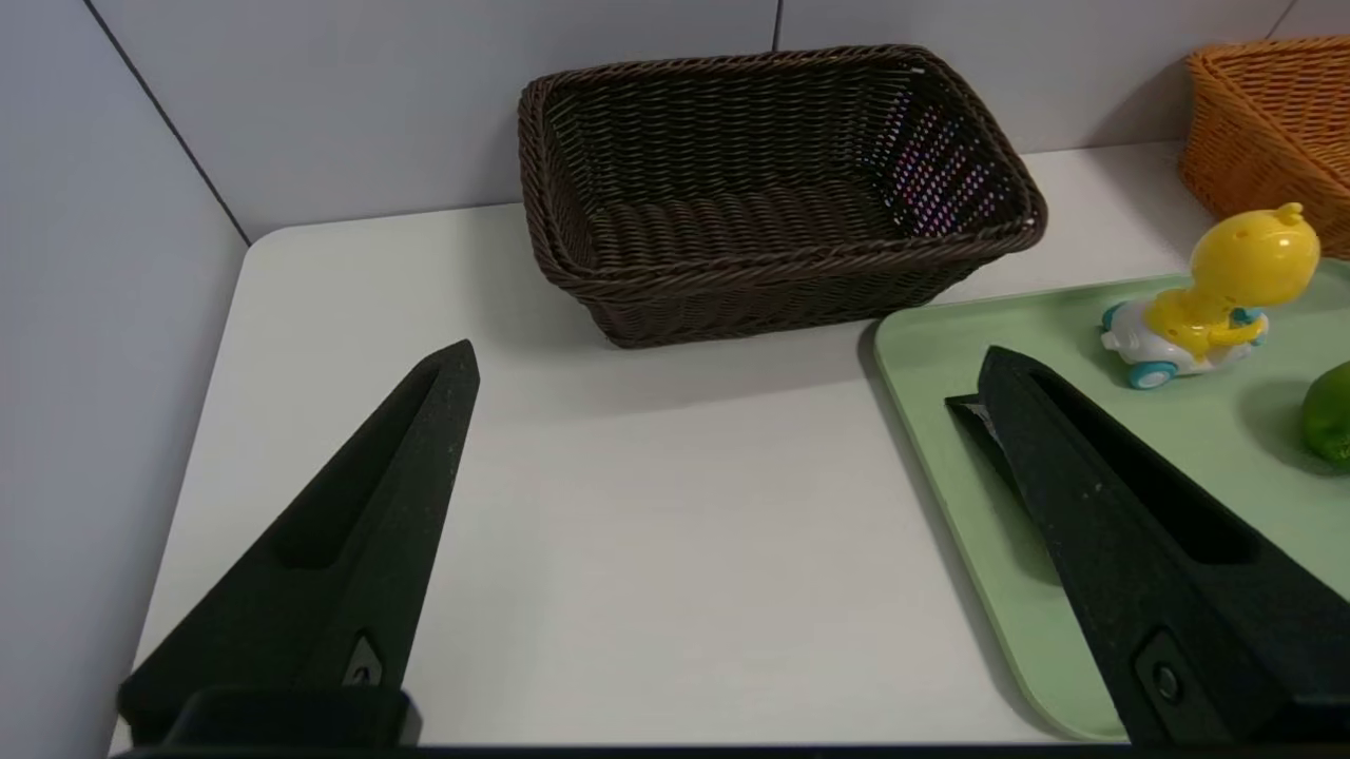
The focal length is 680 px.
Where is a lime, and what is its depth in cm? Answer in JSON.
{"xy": [1329, 393], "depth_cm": 38.4}
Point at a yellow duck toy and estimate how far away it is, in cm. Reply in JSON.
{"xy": [1188, 330], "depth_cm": 40.3}
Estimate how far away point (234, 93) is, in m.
0.432
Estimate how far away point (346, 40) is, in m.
0.420
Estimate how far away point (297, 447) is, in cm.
40.8
